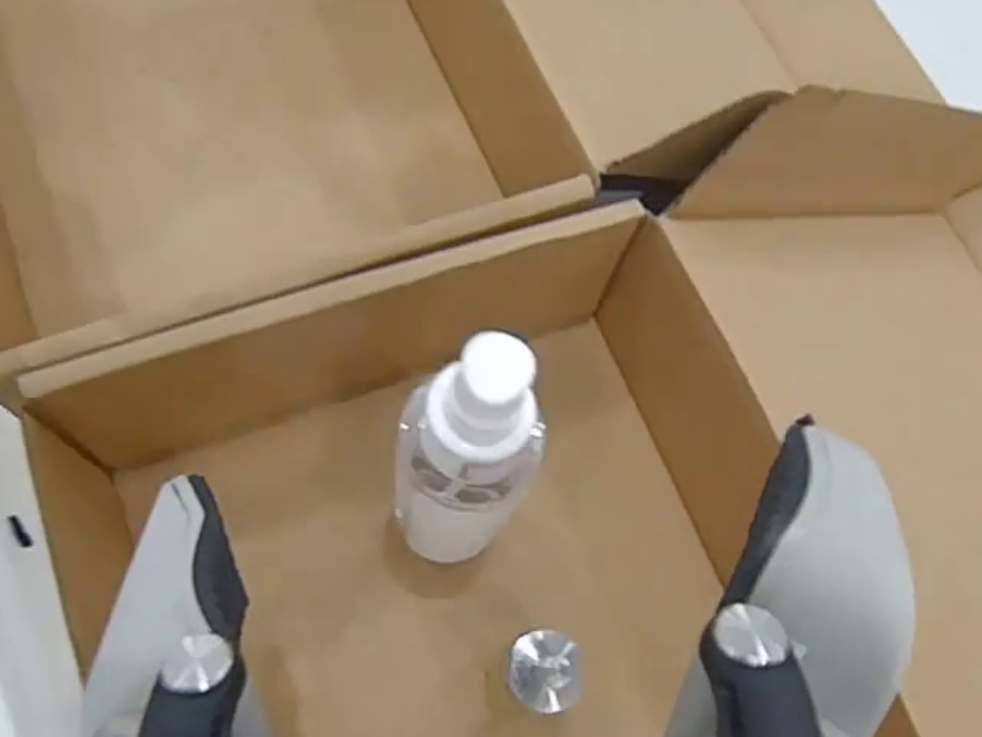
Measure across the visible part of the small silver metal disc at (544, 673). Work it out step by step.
True span ≈ 3.1 cm
Opposite edges: (544, 628), (544, 714)
Span in the image = 714 − 628 = 86 px
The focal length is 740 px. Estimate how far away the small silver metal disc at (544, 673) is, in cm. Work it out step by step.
Depth = focal length × true span ÷ span in the image = 740 × 3.1 ÷ 86 = 26.7 cm
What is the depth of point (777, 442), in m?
0.245
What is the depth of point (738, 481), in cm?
26.8
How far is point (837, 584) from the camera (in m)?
0.092
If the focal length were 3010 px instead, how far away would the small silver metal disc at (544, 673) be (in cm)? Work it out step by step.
Depth = focal length × true span ÷ span in the image = 3010 × 3.1 ÷ 86 = 108.5 cm
